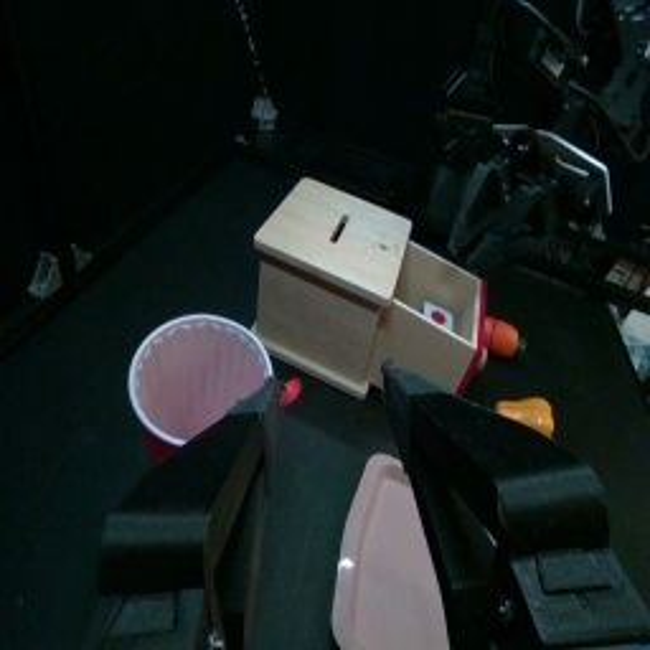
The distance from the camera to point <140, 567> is 6.9 cm.
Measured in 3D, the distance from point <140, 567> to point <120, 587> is 0.4 cm.
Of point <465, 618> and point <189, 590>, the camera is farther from point <465, 618>.
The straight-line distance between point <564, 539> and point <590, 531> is 0.5 cm.
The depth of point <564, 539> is 7.2 cm.
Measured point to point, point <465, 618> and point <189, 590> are 7.0 cm apart.
